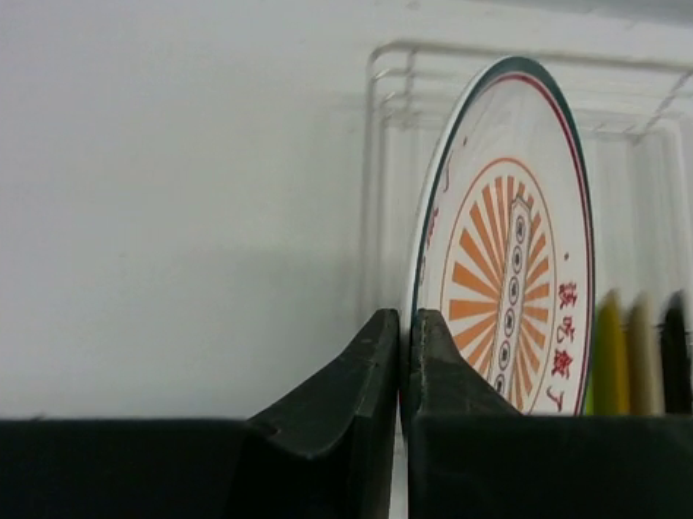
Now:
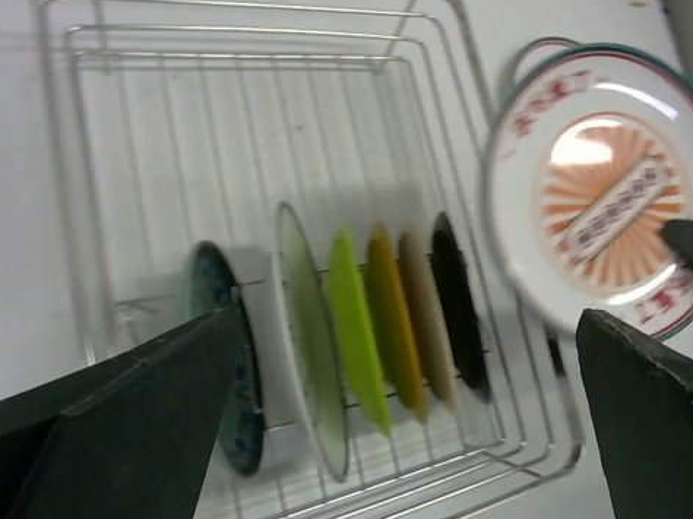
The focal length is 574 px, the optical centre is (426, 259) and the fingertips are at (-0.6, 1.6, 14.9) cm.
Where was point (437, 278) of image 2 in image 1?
[664, 353]
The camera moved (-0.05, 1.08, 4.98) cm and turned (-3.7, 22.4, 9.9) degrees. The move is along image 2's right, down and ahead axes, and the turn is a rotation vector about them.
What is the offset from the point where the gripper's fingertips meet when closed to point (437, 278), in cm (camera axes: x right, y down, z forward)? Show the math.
Same point in image 1: (664, 353)
Lens distortion: small, but the shift is too small to rely on once the turn is undone
Depth by eye ≈ 39.0 cm
Right of the camera = (x − centre x) × depth / focal length = (437 − 426) × 39.0 / 574 = 0.7 cm
Down from the camera = (y − centre y) × depth / focal length = (278 − 259) × 39.0 / 574 = 1.3 cm
Offset = (right, down, depth) − fingertips = (0.7, 1.3, 39.0) − (-0.6, 1.6, 14.9) = (1.3, -0.3, 24.1) cm
Between the fingers? no
